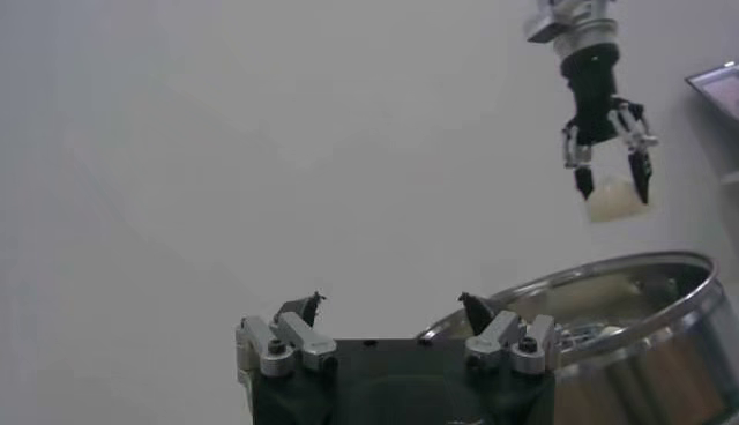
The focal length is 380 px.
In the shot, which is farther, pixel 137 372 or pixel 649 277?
pixel 137 372

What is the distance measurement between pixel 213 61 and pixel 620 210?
28.82 inches

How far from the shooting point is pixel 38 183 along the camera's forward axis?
26.37 inches

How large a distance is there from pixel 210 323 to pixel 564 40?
69.7 cm

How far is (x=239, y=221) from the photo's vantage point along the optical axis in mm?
705

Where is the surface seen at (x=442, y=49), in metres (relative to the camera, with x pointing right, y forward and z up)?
(0.153, 0.811, 0.353)

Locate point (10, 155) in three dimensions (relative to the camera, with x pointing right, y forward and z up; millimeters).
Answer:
(-641, 669, 104)

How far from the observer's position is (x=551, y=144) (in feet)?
2.677

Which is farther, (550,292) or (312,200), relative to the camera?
(312,200)

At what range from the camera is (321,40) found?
0.775m

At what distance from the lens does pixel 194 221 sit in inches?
27.42

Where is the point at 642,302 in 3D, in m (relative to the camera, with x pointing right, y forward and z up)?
(0.285, 0.395, -0.092)

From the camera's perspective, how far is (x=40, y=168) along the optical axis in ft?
2.209

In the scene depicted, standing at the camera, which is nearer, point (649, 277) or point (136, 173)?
point (649, 277)

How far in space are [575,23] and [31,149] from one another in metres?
0.889

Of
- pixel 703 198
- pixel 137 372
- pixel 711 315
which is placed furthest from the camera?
pixel 703 198

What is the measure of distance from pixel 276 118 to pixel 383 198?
0.261 metres

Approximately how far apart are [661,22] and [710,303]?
972 millimetres

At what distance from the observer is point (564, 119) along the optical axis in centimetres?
83.2

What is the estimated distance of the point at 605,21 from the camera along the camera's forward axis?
1.437ft

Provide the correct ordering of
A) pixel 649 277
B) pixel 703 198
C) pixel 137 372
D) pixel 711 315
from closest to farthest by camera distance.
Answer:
pixel 711 315 → pixel 649 277 → pixel 137 372 → pixel 703 198

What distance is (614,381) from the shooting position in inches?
9.59

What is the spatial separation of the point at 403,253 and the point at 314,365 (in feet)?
1.918
